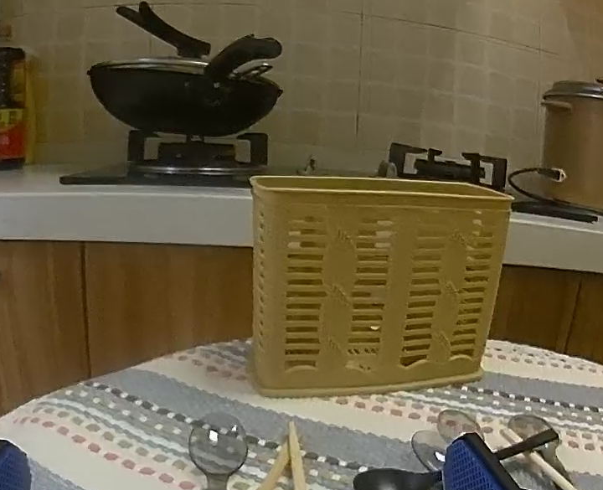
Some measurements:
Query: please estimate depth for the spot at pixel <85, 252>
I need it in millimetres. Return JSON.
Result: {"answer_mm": 515}
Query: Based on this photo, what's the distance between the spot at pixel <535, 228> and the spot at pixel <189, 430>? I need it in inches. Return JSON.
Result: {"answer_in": 17.2}
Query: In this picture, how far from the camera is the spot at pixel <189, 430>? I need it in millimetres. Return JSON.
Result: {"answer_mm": 296}
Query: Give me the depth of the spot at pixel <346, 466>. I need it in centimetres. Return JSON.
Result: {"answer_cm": 27.4}
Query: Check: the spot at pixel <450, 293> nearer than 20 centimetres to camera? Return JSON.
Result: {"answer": false}
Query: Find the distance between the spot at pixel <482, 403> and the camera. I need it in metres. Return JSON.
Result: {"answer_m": 0.348}
